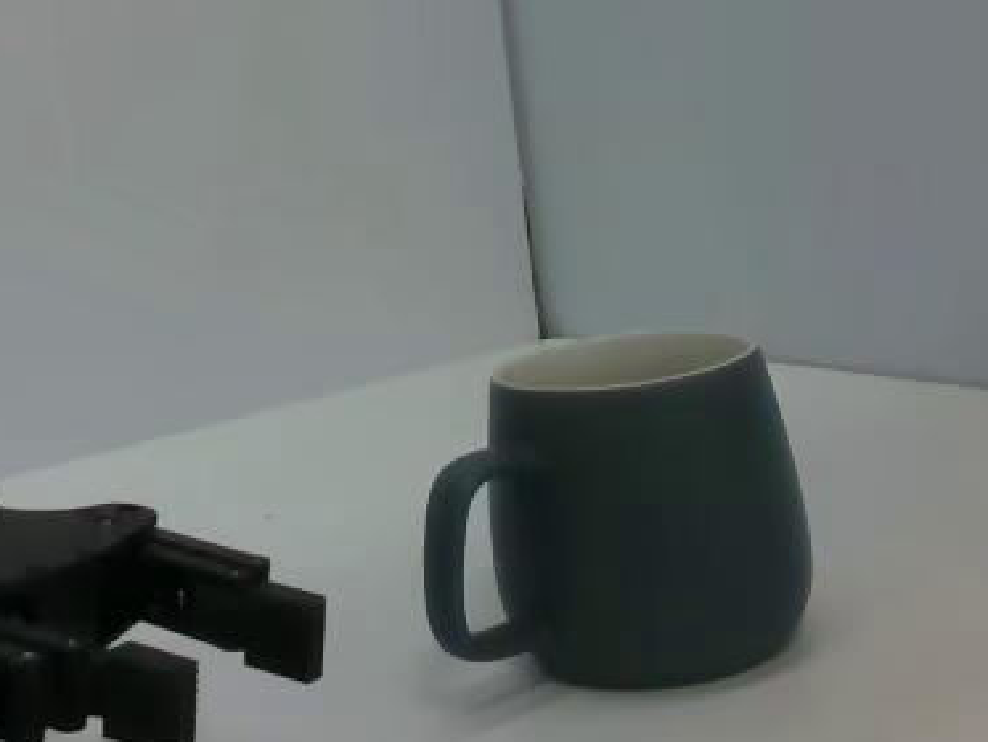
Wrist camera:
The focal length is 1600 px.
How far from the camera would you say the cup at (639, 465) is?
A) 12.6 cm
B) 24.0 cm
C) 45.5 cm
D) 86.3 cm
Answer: C
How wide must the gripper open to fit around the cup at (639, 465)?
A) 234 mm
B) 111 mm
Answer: B
